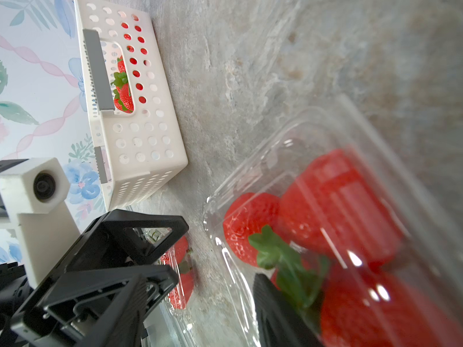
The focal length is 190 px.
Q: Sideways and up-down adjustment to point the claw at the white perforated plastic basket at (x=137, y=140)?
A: Left 67 millimeters and up 29 millimeters.
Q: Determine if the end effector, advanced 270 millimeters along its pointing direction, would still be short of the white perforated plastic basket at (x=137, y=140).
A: No.
